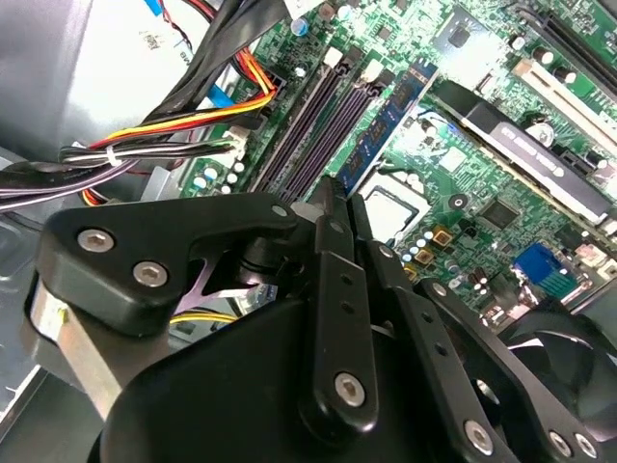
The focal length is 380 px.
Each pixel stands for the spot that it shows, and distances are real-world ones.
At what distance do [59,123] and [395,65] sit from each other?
0.699 ft

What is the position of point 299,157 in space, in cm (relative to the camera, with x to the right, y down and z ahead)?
(-0.5, -4.3, 23.0)

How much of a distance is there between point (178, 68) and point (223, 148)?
6.6 cm

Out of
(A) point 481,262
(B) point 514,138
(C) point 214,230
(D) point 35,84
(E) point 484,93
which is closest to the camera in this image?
(C) point 214,230

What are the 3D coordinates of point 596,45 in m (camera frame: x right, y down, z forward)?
(0.150, -0.095, 0.197)

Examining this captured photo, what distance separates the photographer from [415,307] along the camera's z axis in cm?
9.8

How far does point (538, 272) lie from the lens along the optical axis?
25.1cm

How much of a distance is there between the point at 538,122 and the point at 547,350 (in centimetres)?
13.0

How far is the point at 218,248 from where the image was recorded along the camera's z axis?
99 mm

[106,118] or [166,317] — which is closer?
[166,317]

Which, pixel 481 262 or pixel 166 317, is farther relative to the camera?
pixel 481 262

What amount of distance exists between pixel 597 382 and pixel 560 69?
160 mm

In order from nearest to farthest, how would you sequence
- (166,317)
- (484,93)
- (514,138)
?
(166,317)
(514,138)
(484,93)

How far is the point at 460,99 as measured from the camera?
0.161 m

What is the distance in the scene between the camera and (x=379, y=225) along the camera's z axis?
0.253 metres

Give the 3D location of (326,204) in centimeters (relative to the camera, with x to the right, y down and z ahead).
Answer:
(0.7, -0.9, 14.7)

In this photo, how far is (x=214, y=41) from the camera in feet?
0.469

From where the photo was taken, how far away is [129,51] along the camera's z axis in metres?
0.221

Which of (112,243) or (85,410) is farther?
(85,410)

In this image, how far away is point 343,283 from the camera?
0.093 m

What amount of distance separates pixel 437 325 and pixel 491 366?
0.073 feet

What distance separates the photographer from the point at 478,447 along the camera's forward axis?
0.064 m

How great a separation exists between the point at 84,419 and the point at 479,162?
300mm
